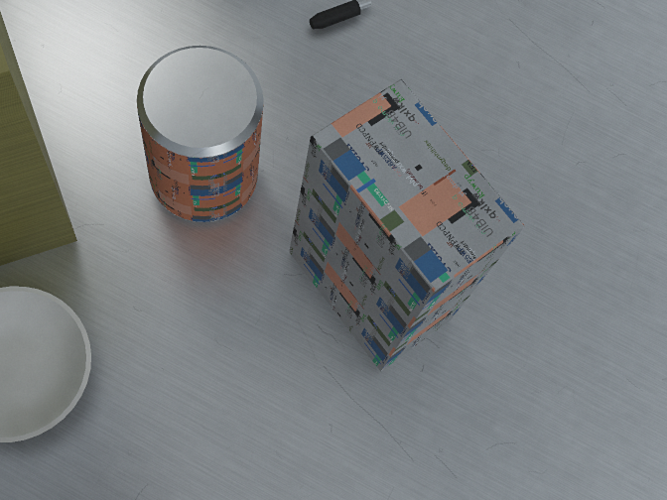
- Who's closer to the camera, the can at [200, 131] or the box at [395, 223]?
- The box
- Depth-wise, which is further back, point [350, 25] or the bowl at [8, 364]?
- Point [350, 25]
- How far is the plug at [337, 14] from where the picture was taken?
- Approx. 0.715 meters
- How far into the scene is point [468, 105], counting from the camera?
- Approx. 0.713 meters
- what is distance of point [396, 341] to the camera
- Approx. 0.572 meters
